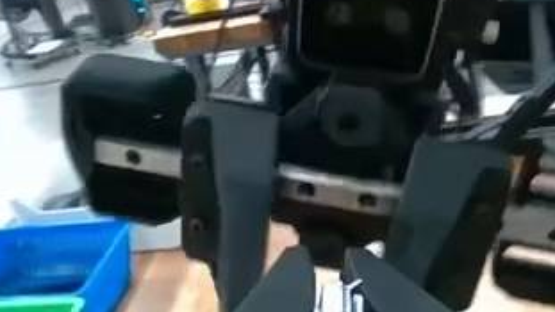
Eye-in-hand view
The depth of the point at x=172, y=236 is 570 millimetres.
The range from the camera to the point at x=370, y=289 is 85 millimetres.
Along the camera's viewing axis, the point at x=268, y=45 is 1596 millimetres out.
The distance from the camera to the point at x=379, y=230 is 201 millimetres.
